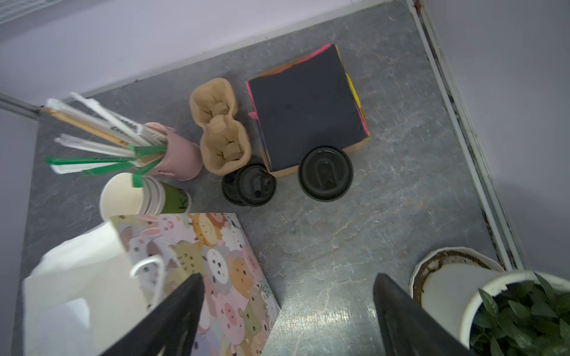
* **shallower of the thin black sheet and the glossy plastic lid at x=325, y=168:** the glossy plastic lid
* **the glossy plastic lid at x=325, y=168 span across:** 8.4cm
